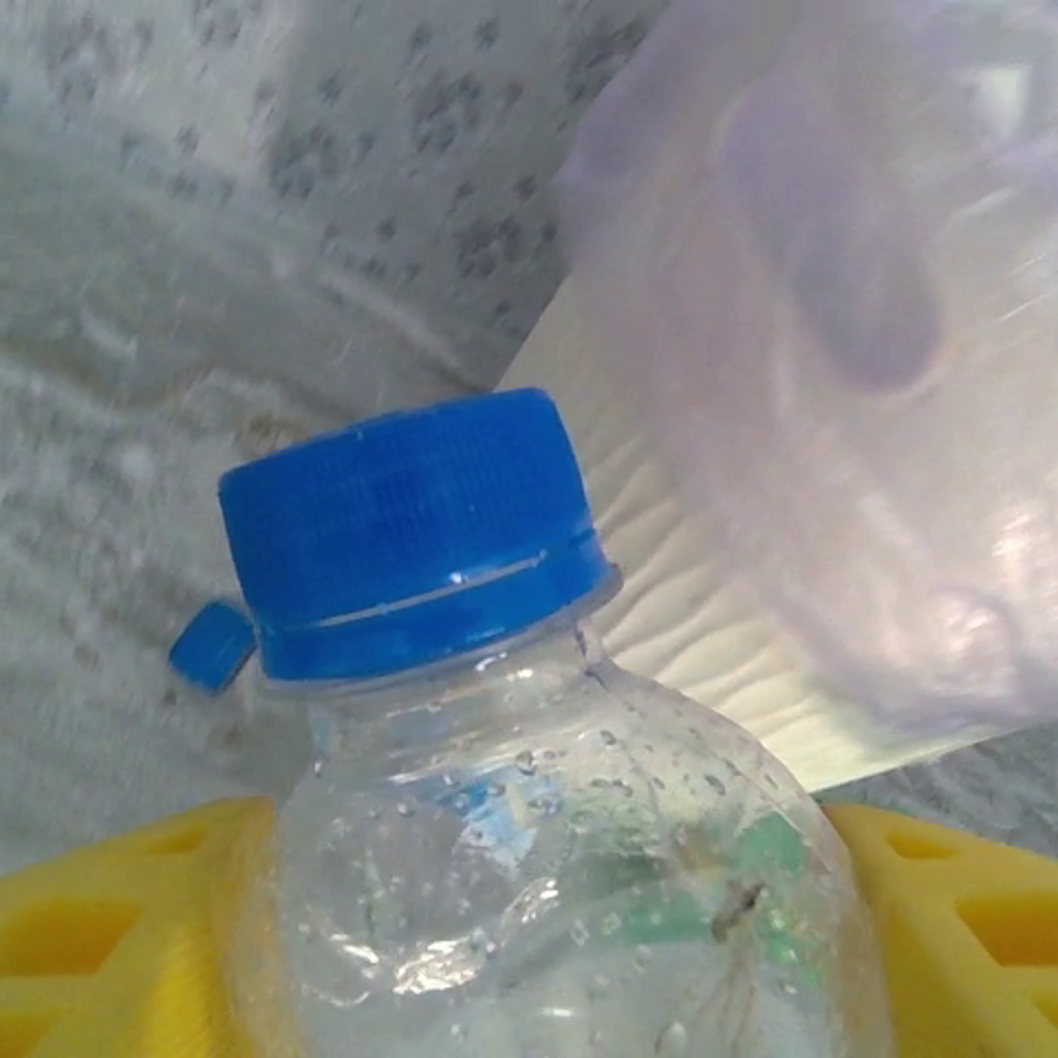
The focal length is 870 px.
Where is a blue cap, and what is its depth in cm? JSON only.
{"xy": [413, 532], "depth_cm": 6.7}
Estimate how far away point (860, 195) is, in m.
0.17
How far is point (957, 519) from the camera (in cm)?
18.6
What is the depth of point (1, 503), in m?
0.33
